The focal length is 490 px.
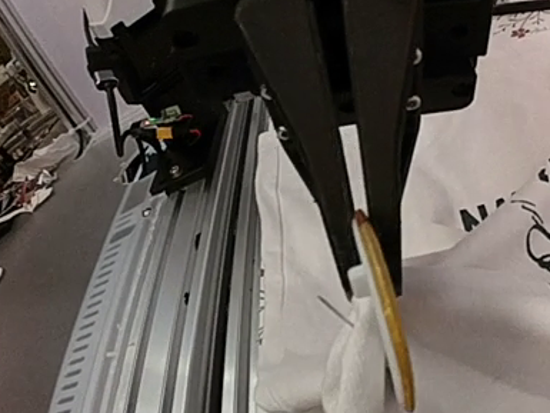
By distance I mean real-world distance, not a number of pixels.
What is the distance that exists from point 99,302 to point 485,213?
0.961 feet

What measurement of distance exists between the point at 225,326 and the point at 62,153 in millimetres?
579

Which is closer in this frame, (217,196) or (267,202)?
(267,202)

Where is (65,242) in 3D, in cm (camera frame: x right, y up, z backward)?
(-22.8, -3.6, -49.5)

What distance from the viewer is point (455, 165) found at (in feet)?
0.927

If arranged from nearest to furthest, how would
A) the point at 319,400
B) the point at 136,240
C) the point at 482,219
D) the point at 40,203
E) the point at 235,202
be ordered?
1. the point at 319,400
2. the point at 482,219
3. the point at 235,202
4. the point at 136,240
5. the point at 40,203

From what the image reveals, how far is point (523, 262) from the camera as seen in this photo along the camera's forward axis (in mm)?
198

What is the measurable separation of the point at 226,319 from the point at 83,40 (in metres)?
0.565

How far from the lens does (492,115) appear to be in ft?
0.990

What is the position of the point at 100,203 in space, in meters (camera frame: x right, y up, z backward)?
(-0.194, 0.004, -0.521)

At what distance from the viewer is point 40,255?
51.1 centimetres

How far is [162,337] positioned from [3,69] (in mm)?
1095

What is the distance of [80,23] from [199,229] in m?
0.468

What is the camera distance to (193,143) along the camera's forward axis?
1.569ft

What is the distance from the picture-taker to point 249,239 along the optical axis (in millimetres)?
337

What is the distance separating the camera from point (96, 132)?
0.744 metres

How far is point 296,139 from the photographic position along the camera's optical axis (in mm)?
114

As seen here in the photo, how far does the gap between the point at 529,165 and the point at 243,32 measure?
0.203 m

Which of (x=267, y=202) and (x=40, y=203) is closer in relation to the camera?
(x=267, y=202)

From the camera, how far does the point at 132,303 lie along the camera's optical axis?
0.345 metres

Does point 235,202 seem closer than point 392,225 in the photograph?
No

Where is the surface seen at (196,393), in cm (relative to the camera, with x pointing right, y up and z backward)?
(-4.5, -10.2, -25.3)

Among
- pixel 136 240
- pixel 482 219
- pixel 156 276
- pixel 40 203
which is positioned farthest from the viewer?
pixel 40 203
